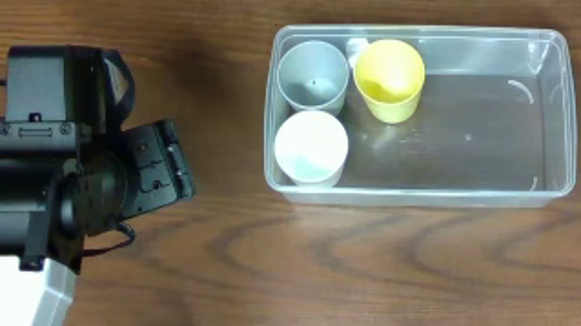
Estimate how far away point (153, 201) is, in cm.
63.8
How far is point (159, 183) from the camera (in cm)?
63.8
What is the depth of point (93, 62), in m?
0.546
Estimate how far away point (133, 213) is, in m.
0.638
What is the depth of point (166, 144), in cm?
66.4
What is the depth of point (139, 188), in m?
0.635
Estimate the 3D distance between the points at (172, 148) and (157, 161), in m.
0.023
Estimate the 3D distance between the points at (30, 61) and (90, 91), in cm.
4.4
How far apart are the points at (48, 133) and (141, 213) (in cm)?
14.1
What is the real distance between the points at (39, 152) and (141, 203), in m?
0.135
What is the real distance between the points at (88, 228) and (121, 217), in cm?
15.1
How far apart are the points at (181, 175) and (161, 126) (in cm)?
4.3
